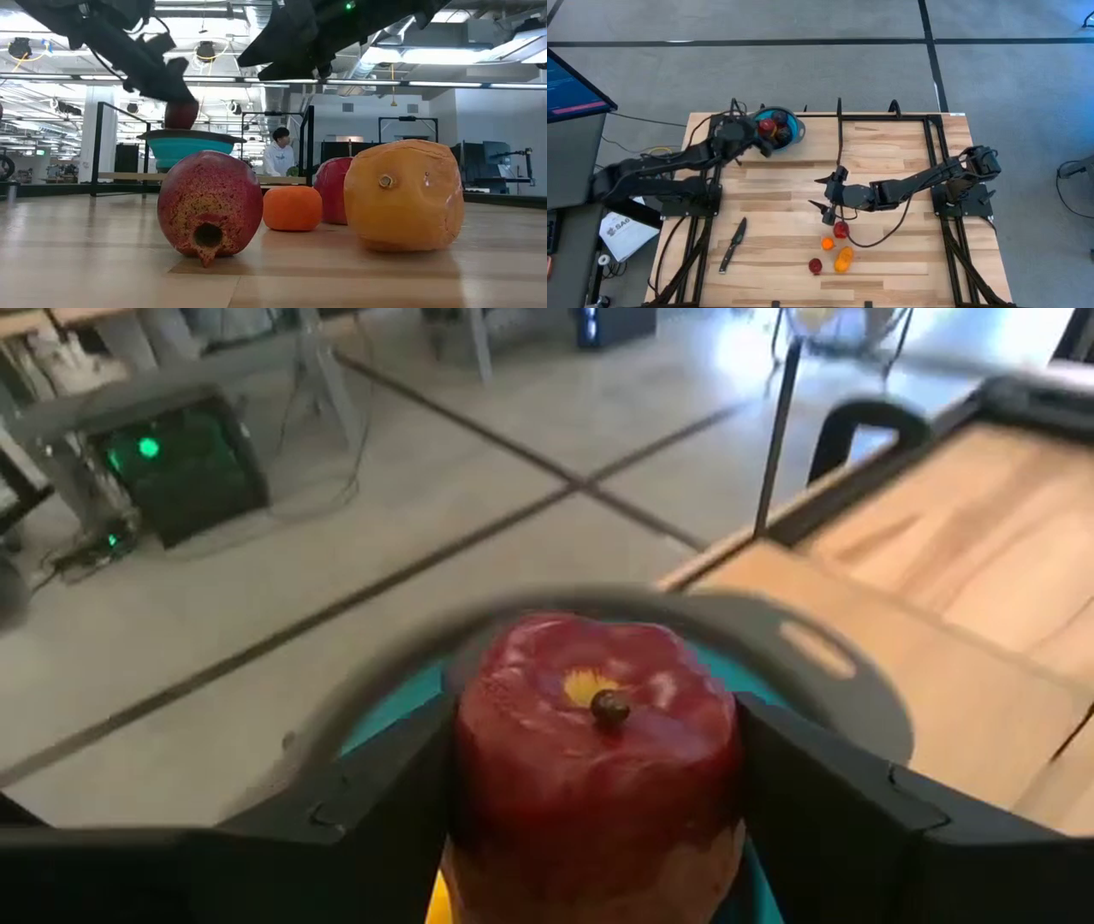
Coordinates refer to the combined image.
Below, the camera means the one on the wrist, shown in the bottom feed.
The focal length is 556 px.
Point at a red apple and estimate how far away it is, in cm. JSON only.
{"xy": [597, 755], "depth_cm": 8.2}
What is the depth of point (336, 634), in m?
1.727
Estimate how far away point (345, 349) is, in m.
3.832
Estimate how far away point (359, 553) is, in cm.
203.5
